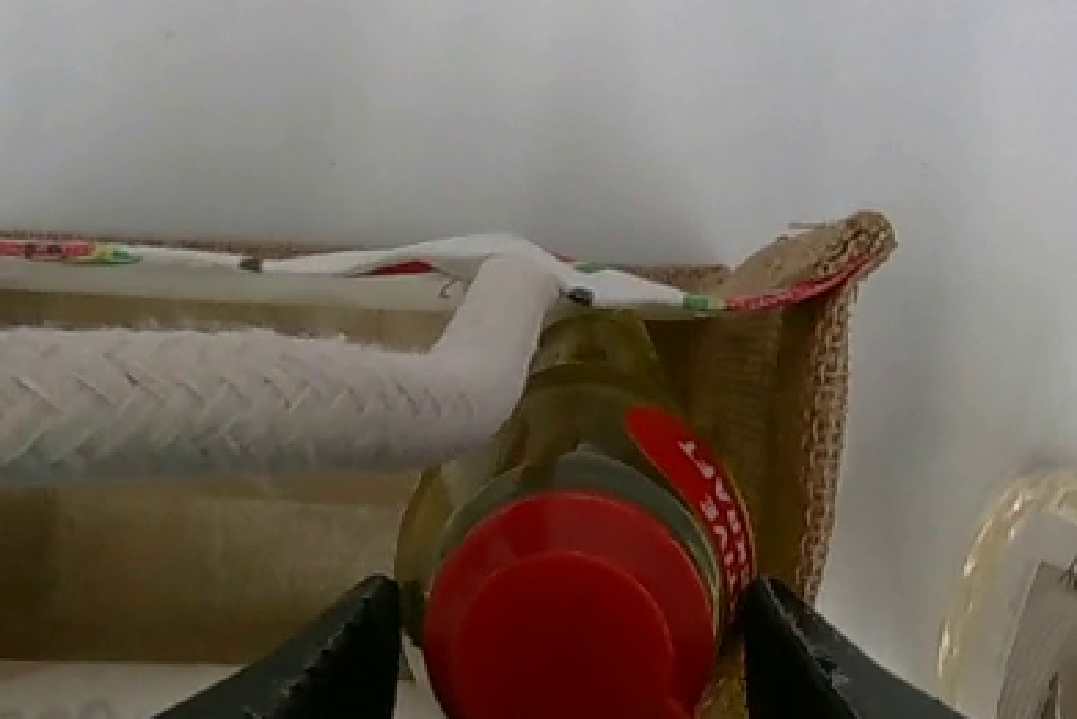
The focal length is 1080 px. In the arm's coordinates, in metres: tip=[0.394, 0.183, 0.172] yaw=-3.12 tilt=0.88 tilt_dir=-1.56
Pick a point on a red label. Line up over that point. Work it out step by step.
Red label: pixel (665, 439)
Going straight down, the gripper lands at: (567, 593)
Offset right in the image: about 0.012 m
Offset up in the image: about 0.021 m
Image right, in the arm's axes = (cos(yaw), sin(yaw)) = (cos(-3.12), sin(-3.12)) = (-1.000, -0.022)
Image up, in the arm's axes = (-sin(yaw), cos(yaw)) = (0.022, -1.000)
Move = offset right * image right + offset up * image up = 0.012 * (-1.000, -0.022) + 0.021 * (0.022, -1.000) = (-0.012, -0.021) m
Goal = tip + move = (0.394, 0.183) + (-0.012, -0.021) = (0.382, 0.162) m
Distance to move = sqrt((-0.012)^2 + (-0.021)^2) = 0.024 m
Lined up already (within 0.02 m)? 0.024 >= 0.02, so no
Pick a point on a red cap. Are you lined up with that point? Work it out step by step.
Red cap: pixel (568, 618)
Going straight down, the gripper lands at: (567, 593)
Offset right in the image: about 0.000 m
Offset up in the image: about 0.003 m
Image right, in the arm's axes = (cos(yaw), sin(yaw)) = (cos(-3.12), sin(-3.12)) = (-1.000, -0.022)
Image up, in the arm's axes = (-sin(yaw), cos(yaw)) = (0.022, -1.000)
Move = offset right * image right + offset up * image up = 0.000 * (-1.000, -0.022) + 0.003 * (0.022, -1.000) = (0.000, -0.003) m
Goal = tip + move = (0.394, 0.183) + (0.000, -0.003) = (0.394, 0.180) m
Distance to move = sqrt(0.000^2 + (-0.003)^2) = 0.003 m
Lined up (within 0.02 m)? 0.003 < 0.02, so yes
